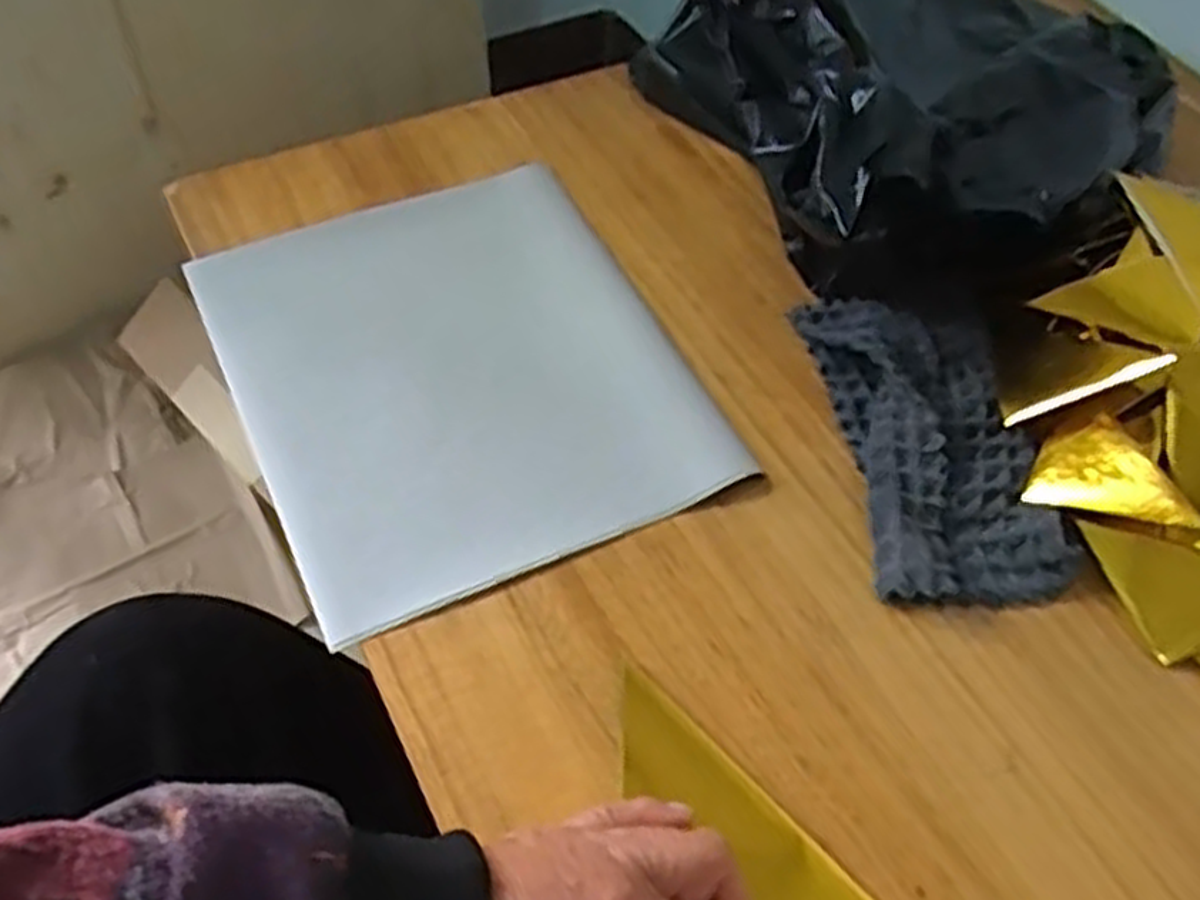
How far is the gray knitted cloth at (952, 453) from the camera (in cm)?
50.5
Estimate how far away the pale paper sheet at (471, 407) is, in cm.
52.3
